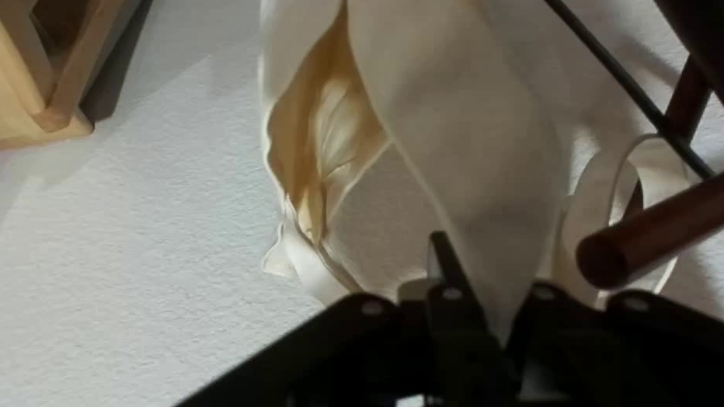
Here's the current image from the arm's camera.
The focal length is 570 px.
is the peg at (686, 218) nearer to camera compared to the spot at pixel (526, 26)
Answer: Yes
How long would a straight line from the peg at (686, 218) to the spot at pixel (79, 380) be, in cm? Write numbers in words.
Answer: Fifty-one centimetres
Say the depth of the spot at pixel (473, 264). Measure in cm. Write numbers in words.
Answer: Fourteen centimetres
